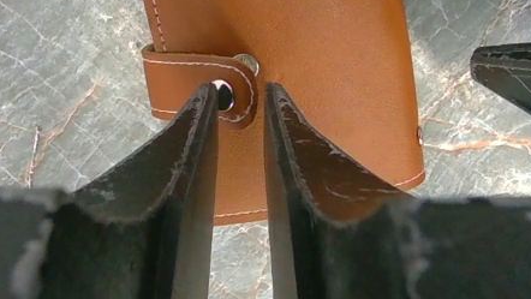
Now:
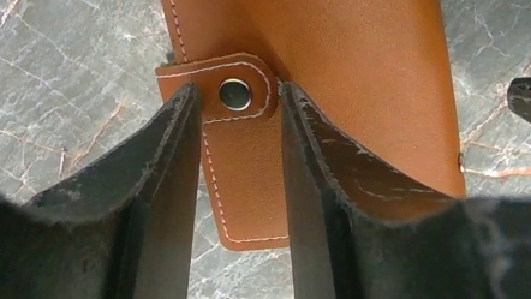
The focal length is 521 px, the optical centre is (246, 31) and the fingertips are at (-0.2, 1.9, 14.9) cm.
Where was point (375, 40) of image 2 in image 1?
[342, 19]
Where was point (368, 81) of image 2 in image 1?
[335, 58]
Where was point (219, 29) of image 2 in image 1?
[195, 10]
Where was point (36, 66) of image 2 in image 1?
[12, 46]
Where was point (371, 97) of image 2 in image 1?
[338, 74]
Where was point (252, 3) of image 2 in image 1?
out of view
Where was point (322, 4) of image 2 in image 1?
out of view
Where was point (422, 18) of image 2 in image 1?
out of view
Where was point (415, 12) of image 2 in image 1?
out of view
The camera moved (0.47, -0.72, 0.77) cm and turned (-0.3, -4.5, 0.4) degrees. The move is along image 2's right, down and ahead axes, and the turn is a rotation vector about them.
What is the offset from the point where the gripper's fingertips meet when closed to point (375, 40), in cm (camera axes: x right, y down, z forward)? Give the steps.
In image 1: (342, 19)
Lens distortion: small
Without the rotation = (342, 19) rotated by (0.3, 4.5, -0.4) degrees = (385, 15)
Disparity in y = 15 − 40 = -25 px
Pixels from centre = 15 − 31 = -16 px
Depth = (focal length × move down − pixels from centre × move ahead) ÷ disparity = (521 × (-0.72) − (-16) × 0.77) ÷ (-25) = (-375.12 − (-12.32)) ÷ (-25) = -362.8 ÷ (-25) = 14.5 cm
Right of the camera = (x − centre x) × depth ÷ focal length = (375 − 246) × 14.5 ÷ 521 = 3.6 cm
Down from the camera = (y − centre y) × depth ÷ focal length = (40 − 31) × 14.5 ÷ 521 = 0.3 cm
From the fingertips = (right, down, depth) − fingertips = (3.6, 0.3, 14.5) − (-0.2, 1.9, 14.9) = (3.8, -1.6, -0.4) cm
Between the fingers? maybe
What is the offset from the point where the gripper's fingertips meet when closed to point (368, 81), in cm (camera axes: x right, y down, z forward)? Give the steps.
In image 1: (335, 58)
Lens distortion: small
Without the rotation = (335, 58) rotated by (0.3, 4.5, -0.4) degrees = (378, 55)
Disparity in y = 55 − 81 = -26 px
Pixels from centre = 55 − 31 = 24 px
Depth = (focal length × move down − pixels from centre × move ahead) ÷ disparity = (521 × (-0.72) − 24 × 0.77) ÷ (-26) = (-375.12 − 18.48) ÷ (-26) = -393.6 ÷ (-26) = 15.1 cm
Right of the camera = (x − centre x) × depth ÷ focal length = (368 − 246) × 15.1 ÷ 521 = 3.5 cm
Down from the camera = (y − centre y) × depth ÷ focal length = (81 − 31) × 15.1 ÷ 521 = 1.4 cm
From the fingertips = (right, down, depth) − fingertips = (3.5, 1.4, 15.1) − (-0.2, 1.9, 14.9) = (3.7, -0.5, 0.2) cm
Between the fingers? maybe
